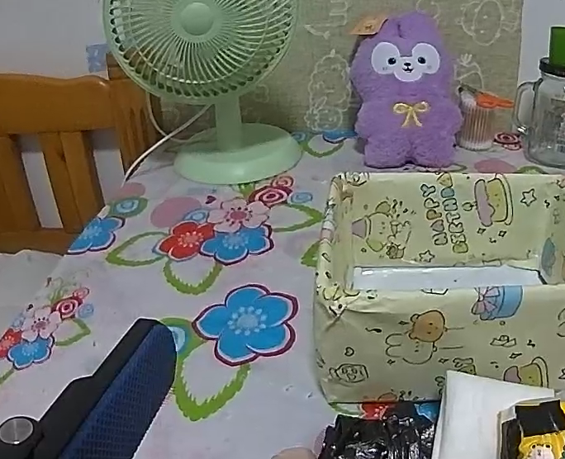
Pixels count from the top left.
Input: Need the farther of the black plastic bag @ 372,444 and the small toothpick jar @ 477,121 from the camera.
Output: the small toothpick jar
Input: Work out how far the white tissue pack @ 472,428 is from the camera's viewpoint. (Unit: centimetres)
Output: approx. 24.7cm
Input: How far is the yellow cartoon-print box @ 472,319 from where the picture was taken (centimetres)?
Output: approx. 26.8cm
